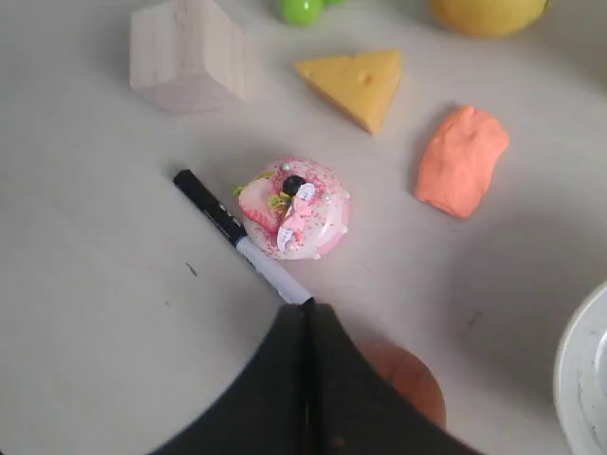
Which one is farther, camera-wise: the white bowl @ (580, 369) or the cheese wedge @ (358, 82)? cheese wedge
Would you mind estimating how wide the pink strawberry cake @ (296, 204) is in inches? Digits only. 2.6
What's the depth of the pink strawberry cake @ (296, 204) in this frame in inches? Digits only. 11.3
